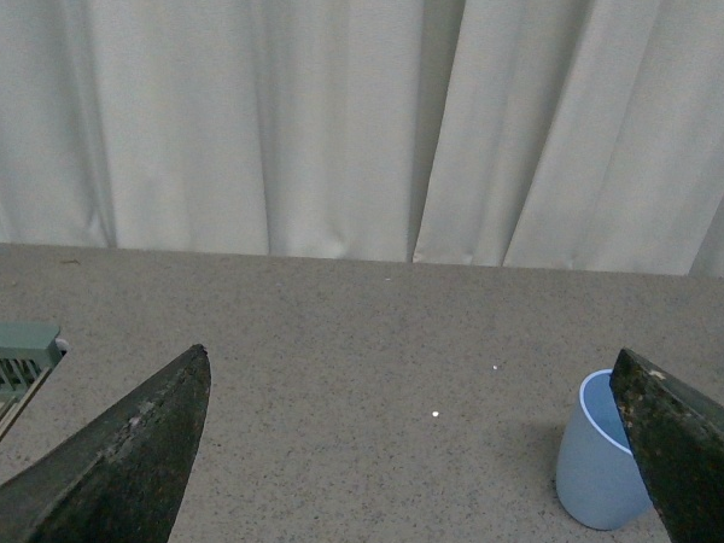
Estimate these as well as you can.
(1) Given 82 cm, is the surface at (x=636, y=338) nearer the camera than that? (yes/no)
Solution: Yes
(2) Tell me the distance from the camera to the surface at (x=723, y=483).
Solution: 7.1 cm
(3) Which has the larger distance to the camera, the surface at (x=188, y=400) or the surface at (x=254, y=299)?
Solution: The surface at (x=254, y=299)
(4) At what distance from the camera does the surface at (x=203, y=298) appear?
Solution: 57.3 cm
(5) Is the surface at (x=301, y=42) or is the surface at (x=491, y=212) the farther one from the camera?
Solution: The surface at (x=491, y=212)
